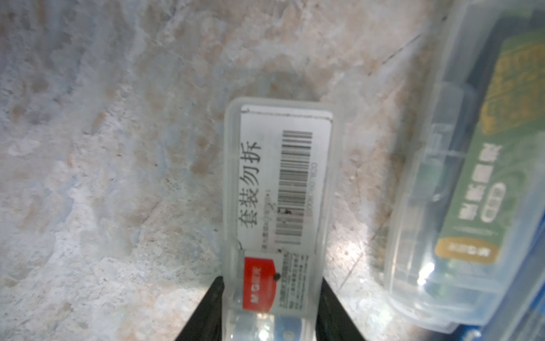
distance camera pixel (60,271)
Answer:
Roughly 10.6 cm
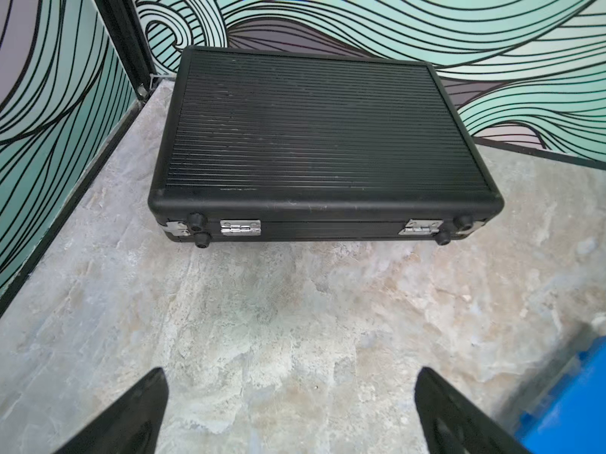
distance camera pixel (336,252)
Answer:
Roughly 25.7 cm
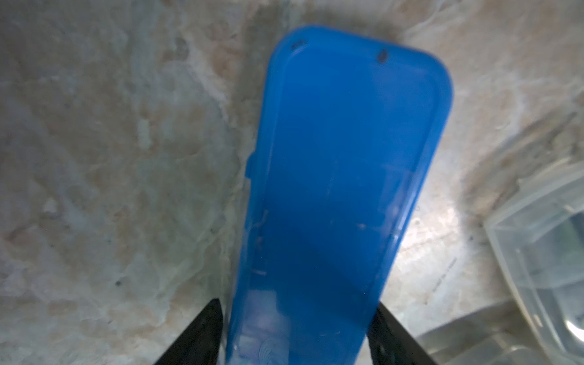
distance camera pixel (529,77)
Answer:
Roughly 6.9 cm
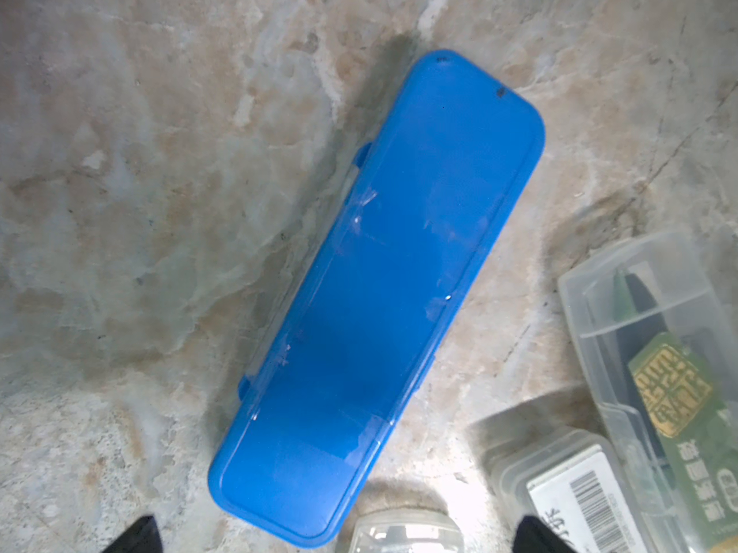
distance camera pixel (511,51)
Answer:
Roughly 15.0 cm
